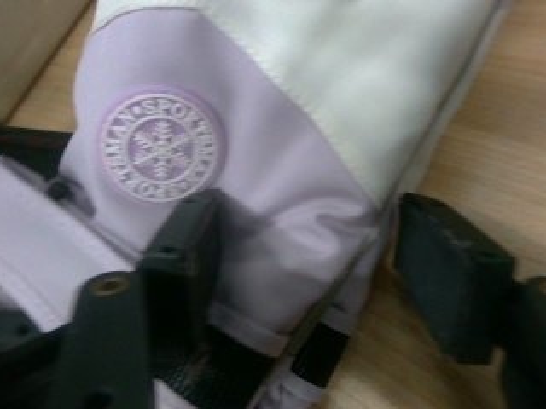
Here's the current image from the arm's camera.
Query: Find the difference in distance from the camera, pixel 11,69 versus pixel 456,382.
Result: 118 mm
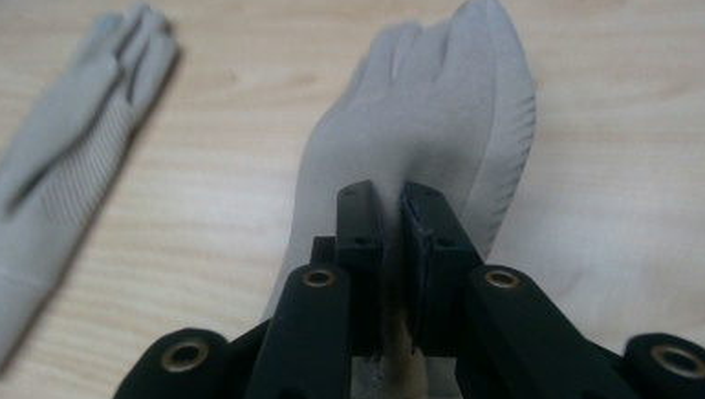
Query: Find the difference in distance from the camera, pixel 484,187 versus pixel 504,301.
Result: 49 mm
